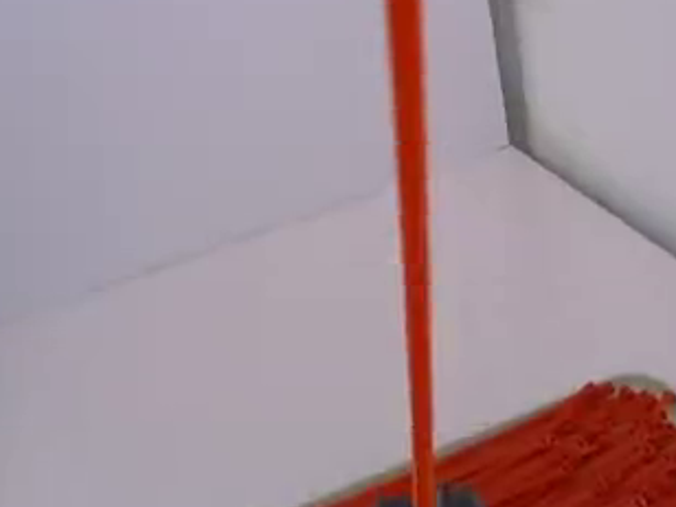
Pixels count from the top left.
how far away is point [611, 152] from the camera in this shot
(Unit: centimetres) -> 83.7 centimetres.
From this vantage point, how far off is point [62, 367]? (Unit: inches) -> 32.1 inches.
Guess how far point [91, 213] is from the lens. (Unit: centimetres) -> 89.6 centimetres.
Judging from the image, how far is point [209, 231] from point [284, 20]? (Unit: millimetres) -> 237 millimetres.
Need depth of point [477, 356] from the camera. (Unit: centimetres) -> 69.2 centimetres.
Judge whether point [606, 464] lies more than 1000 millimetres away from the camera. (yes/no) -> No.
